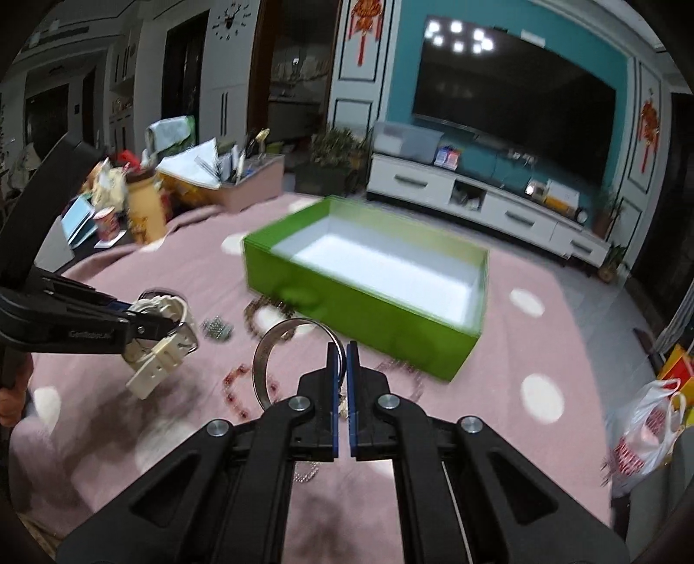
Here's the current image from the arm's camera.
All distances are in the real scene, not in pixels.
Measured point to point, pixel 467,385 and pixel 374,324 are one hundred twenty-four millimetres apart.
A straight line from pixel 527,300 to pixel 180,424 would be five hundred twenty millimetres long.
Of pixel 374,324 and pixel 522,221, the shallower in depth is pixel 374,324.
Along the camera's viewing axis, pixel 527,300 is three hundred eighty-eight millimetres out.
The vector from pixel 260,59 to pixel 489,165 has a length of two thousand three hundred seventy-four millimetres.
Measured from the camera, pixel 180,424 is one hundred seventy-seven millimetres away.
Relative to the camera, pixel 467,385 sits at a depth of two hundred forty-seven millimetres.
